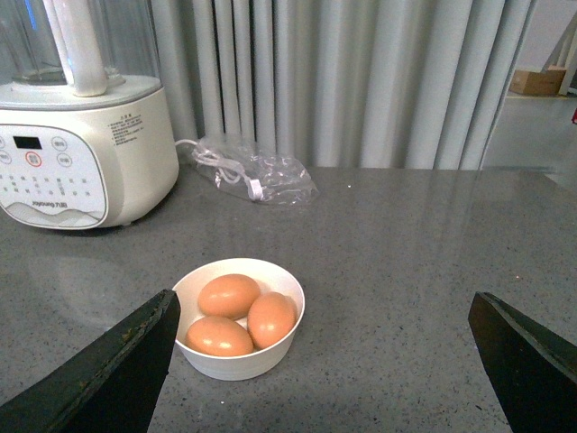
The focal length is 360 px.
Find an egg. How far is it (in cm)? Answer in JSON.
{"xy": [229, 295], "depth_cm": 32.3}
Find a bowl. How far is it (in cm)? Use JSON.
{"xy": [271, 277], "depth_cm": 35.0}
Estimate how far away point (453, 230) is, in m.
0.49
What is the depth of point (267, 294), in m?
0.33
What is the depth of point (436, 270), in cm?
41.8
